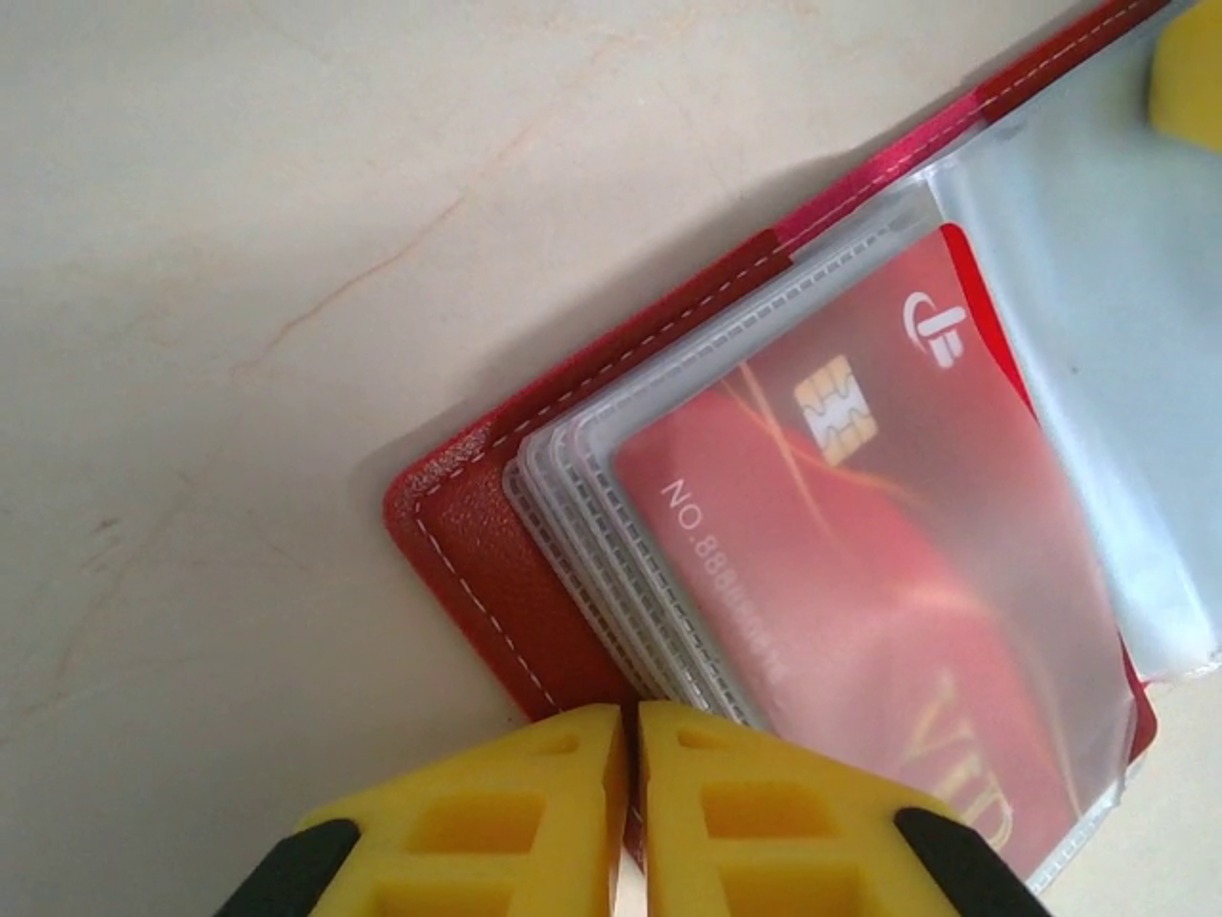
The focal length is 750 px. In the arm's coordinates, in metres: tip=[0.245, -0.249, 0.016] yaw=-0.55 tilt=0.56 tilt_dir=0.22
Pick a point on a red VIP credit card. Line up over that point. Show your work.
Red VIP credit card: at (860, 507)
Spot straight below the gripper: (618, 731)
Gap right in the picture ~ 0.024 m
Gap up in the picture ~ 0.029 m
Picture right, in the arm's axes = (cos(yaw), sin(yaw)) = (cos(-0.55), sin(-0.55)) = (0.853, -0.523)
Picture up, in the arm's axes = (-sin(yaw), cos(yaw)) = (0.523, 0.853)
Move = gap right * picture right + gap up * picture up = 0.024 * (0.853, -0.523) + 0.029 * (0.523, 0.853) = (0.036, 0.012) m
New position = tip + move = (0.245, -0.249) + (0.036, 0.012) = (0.281, -0.237) m
Length of the move = sqrt(0.036**2 + 0.012**2) = 0.038 m
Lined up before the move (within 0.02 m)? 0.038 >= 0.02, so no
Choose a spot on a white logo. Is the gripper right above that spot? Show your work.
White logo: at (930, 333)
Spot straight below the gripper: (618, 731)
Gap right in the picture ~ 0.034 m
Gap up in the picture ~ 0.049 m
Picture right, in the arm's axes = (cos(yaw), sin(yaw)) = (cos(-0.55), sin(-0.55)) = (0.853, -0.523)
Picture up, in the arm's axes = (-sin(yaw), cos(yaw)) = (0.523, 0.853)
Move = gap right * picture right + gap up * picture up = 0.034 * (0.853, -0.523) + 0.049 * (0.523, 0.853) = (0.055, 0.024) m
New position = tip + move = (0.245, -0.249) + (0.055, 0.024) = (0.300, -0.225) m
Length of the move = sqrt(0.055**2 + 0.024**2) = 0.060 m
Lined up (within 0.02 m)? 0.060 >= 0.02, so no
